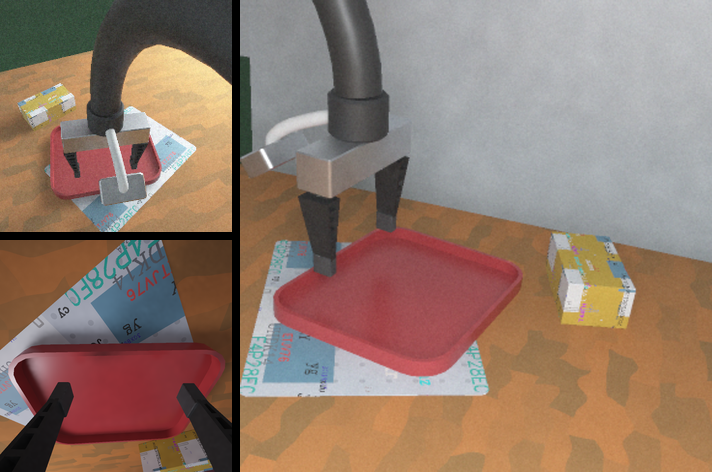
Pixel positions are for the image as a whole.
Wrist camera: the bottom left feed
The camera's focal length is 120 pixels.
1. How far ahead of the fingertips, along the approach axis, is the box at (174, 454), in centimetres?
0.9 cm
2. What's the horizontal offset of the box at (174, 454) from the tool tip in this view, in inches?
right: 4.0 in
